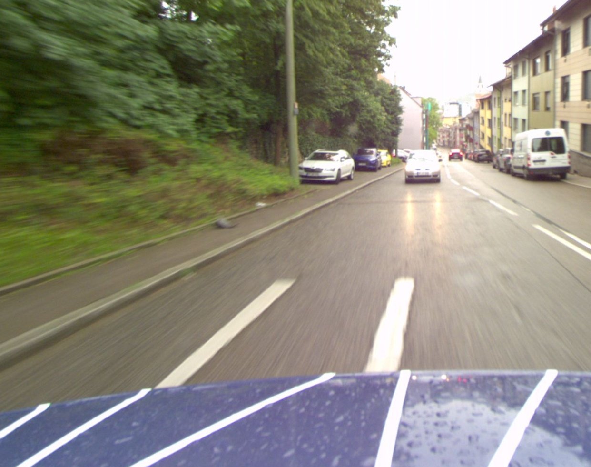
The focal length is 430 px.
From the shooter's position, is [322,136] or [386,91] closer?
[322,136]

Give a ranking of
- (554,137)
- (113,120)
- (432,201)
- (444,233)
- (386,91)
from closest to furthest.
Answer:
(444,233), (113,120), (432,201), (554,137), (386,91)

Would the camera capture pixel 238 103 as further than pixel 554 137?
No

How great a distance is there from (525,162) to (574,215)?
35.5 ft

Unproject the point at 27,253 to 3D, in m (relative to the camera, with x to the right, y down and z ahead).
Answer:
(-3.35, 0.16, 6.93)

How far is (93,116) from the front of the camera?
9.32 metres

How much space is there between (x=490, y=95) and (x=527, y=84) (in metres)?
28.3

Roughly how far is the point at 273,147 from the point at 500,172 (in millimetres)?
16327

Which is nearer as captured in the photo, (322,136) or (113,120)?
(113,120)

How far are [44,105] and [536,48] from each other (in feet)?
107

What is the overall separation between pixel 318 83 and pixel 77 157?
10036 millimetres

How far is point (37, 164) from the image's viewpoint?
8702mm

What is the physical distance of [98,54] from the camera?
8.32 meters

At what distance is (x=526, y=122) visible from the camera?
113 feet

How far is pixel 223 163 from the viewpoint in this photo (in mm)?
13626

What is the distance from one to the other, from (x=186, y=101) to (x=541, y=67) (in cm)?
2687

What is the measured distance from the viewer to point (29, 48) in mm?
7835

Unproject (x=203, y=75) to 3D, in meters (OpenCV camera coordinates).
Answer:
(-2.51, -4.51, 12.84)

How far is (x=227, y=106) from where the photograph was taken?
1396cm

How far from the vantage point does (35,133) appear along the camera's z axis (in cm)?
842

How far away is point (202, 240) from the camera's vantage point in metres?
8.71

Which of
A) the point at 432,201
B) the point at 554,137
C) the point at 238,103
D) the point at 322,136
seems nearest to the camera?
the point at 432,201

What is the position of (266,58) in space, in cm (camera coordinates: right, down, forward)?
(-143, -910, 2256)
